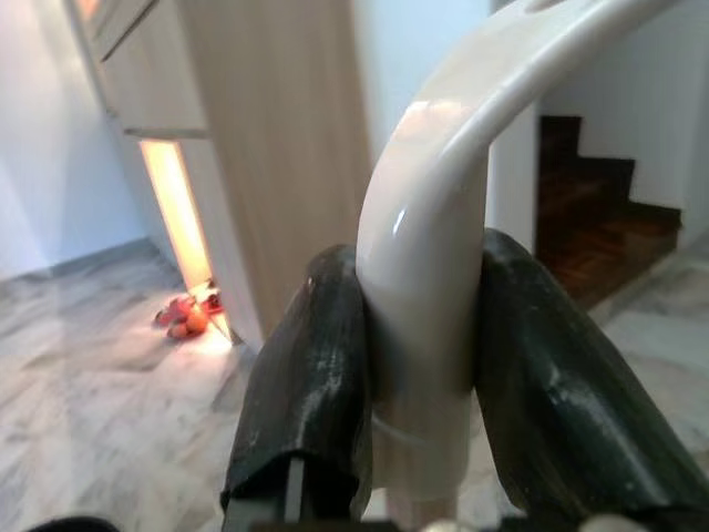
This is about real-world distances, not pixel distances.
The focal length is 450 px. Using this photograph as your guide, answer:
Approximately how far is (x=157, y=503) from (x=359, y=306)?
3.899 feet

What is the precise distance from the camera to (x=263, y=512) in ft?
0.292

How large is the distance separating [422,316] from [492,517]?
3.100ft

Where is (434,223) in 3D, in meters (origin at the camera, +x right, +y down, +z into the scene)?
(0.011, -0.005, 0.062)

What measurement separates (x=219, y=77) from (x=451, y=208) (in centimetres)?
104.5

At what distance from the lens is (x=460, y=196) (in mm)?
61

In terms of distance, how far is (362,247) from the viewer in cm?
7.2

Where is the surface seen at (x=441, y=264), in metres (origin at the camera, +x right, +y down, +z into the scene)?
(0.013, 0.001, 0.065)

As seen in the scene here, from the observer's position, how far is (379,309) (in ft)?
0.232

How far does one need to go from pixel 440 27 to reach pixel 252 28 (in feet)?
1.349

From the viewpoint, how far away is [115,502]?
1.045 m

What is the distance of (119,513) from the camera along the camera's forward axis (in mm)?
1016

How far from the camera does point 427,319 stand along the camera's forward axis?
0.069m

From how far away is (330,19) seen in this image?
3.538 ft

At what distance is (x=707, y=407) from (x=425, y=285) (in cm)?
130.6

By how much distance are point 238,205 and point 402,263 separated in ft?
3.456

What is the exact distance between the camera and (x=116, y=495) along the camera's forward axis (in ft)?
3.478

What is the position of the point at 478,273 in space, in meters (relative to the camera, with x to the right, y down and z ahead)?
(0.020, 0.002, 0.071)
